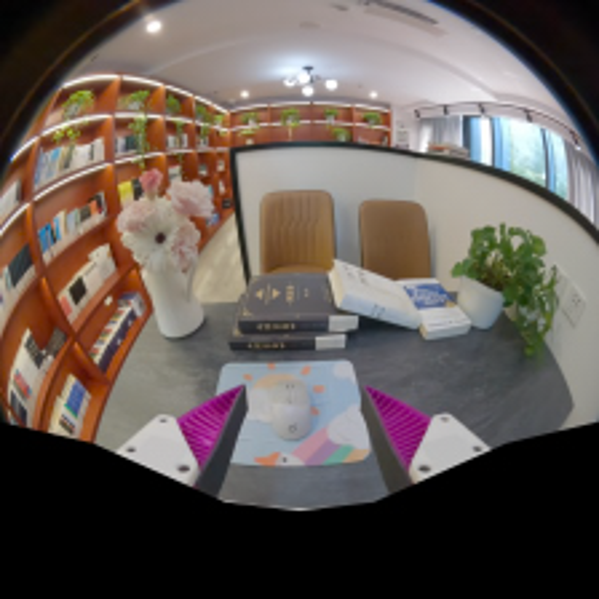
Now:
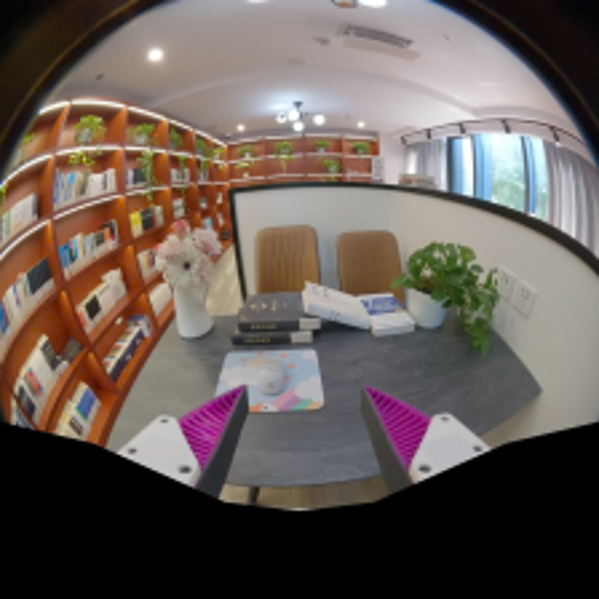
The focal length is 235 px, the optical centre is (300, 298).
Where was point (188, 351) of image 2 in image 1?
[170, 359]
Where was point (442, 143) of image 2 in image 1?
[459, 120]
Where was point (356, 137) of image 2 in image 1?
[368, 108]
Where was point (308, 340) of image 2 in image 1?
[340, 346]
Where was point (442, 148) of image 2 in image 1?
[459, 125]
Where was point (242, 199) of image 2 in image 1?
[244, 159]
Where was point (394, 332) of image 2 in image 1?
[447, 335]
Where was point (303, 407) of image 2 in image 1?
[341, 459]
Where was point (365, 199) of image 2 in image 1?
[387, 165]
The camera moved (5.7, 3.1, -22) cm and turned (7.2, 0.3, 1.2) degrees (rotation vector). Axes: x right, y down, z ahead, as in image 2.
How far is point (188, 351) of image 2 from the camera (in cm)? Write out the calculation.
Same point in image 1: (170, 359)
Lens distortion: too large to triangulate
Estimated depth: about 64.3 cm
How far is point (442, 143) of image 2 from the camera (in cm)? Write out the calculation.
Same point in image 1: (459, 120)
Lens distortion: too large to triangulate
Estimated depth: about 261.2 cm
